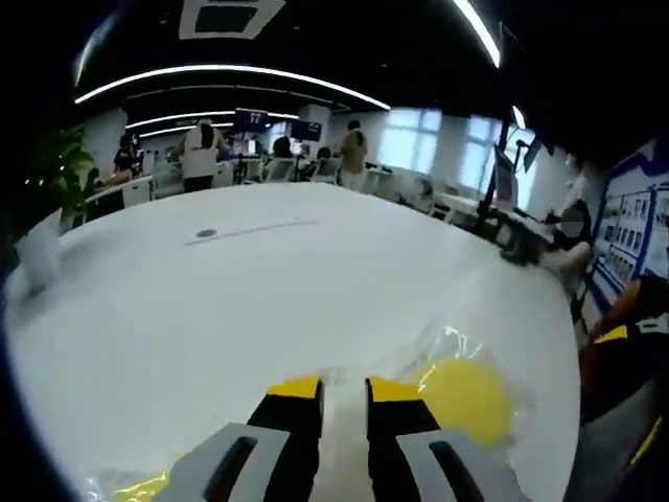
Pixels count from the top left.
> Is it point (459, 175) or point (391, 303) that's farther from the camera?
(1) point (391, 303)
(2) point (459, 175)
2
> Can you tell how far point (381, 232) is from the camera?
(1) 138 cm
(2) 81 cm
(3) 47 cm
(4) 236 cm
3
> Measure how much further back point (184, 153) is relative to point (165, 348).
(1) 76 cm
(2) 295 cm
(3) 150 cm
3
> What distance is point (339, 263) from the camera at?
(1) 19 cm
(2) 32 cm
2
